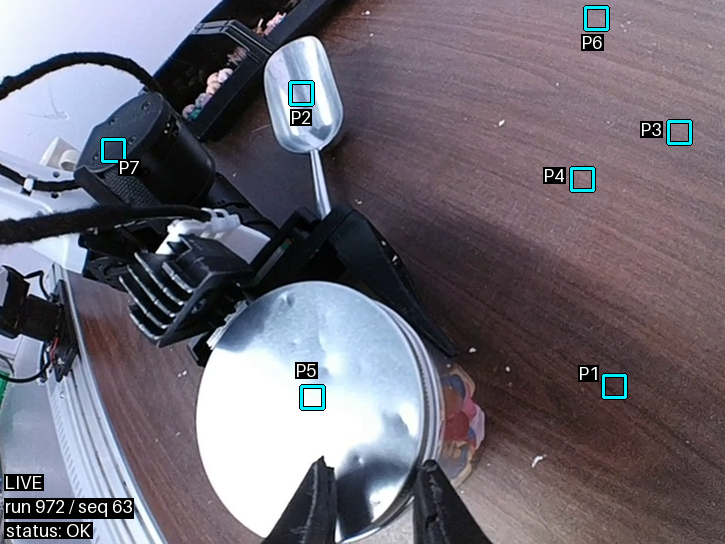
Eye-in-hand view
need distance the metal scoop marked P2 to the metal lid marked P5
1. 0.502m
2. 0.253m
2
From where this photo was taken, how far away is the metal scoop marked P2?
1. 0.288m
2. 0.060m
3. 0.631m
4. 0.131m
1
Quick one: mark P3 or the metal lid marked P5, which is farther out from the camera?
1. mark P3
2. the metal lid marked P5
1
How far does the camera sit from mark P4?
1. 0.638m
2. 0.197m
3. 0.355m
2
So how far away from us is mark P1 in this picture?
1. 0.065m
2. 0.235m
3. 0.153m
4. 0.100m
3
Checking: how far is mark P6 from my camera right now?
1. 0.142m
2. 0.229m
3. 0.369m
2
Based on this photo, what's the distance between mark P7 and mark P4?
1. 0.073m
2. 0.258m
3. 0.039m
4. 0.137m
2
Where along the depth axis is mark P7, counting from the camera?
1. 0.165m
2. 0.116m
1
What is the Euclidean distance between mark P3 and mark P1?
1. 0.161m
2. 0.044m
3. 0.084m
1
